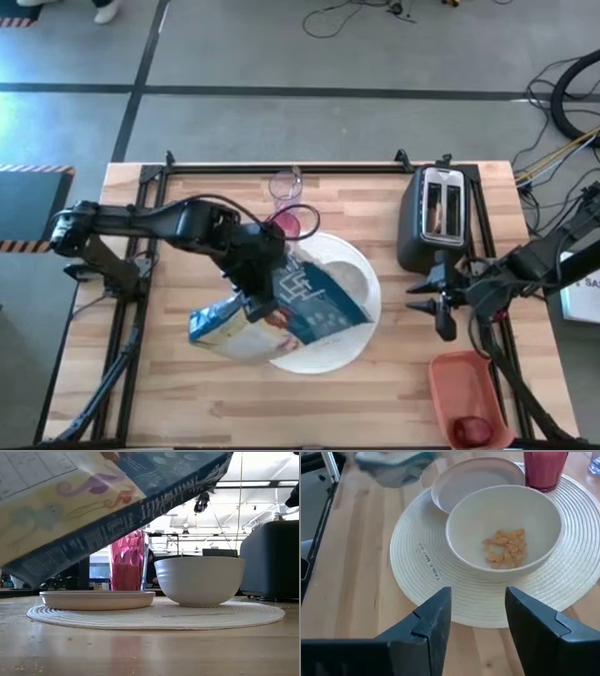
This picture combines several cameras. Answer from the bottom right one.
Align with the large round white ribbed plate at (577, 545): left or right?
right
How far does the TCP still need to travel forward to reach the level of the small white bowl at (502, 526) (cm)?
24.3 cm
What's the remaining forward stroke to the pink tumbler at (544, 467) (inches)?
10.9 in
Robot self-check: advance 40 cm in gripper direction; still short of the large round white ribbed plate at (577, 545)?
no
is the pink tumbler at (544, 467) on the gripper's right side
yes
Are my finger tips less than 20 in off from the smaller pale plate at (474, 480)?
yes
